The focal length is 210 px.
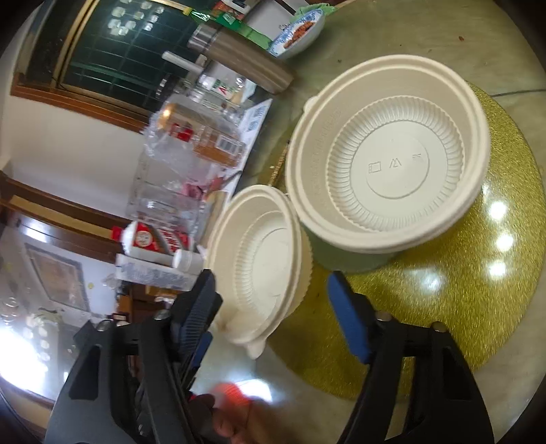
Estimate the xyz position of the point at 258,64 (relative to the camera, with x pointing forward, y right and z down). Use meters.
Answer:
(0.279, -0.020, -0.266)

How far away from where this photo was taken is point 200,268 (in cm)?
36.3

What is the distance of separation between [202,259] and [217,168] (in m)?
0.183

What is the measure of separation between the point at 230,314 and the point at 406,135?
9.10 inches

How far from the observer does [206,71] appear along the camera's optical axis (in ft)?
3.507

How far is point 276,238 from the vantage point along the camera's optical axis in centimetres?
22.4

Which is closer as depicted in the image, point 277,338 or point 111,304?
point 277,338

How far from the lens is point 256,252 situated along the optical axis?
0.245m

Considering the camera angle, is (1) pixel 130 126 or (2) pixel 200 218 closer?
(2) pixel 200 218

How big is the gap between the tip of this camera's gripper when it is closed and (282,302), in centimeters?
1.5

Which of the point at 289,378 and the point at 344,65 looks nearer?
the point at 289,378

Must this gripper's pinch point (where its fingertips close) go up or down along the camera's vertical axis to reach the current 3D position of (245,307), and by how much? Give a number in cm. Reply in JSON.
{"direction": "down", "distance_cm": 5.2}

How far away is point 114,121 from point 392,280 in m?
1.673

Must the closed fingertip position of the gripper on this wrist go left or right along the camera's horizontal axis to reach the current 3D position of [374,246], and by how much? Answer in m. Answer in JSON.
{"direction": "right", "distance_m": 0.047}

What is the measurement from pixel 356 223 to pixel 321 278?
0.201 ft

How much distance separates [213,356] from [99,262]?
153.0 cm

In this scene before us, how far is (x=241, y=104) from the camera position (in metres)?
0.449

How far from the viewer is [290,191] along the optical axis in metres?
0.148

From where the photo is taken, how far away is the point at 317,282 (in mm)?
176

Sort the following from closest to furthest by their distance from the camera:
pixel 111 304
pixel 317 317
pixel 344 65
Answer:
1. pixel 317 317
2. pixel 344 65
3. pixel 111 304

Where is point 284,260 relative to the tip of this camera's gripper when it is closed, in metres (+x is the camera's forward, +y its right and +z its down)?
(0.080, 0.013, 0.000)

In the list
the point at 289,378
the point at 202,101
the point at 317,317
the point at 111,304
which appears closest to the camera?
the point at 317,317

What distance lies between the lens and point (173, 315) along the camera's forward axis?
7.9cm

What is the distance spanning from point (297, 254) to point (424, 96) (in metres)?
0.150

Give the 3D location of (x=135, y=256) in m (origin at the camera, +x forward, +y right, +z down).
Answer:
(0.334, -0.253, 0.062)

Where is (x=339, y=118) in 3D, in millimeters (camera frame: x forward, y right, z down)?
(159, 59, -90)

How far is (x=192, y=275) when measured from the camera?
36.7 centimetres
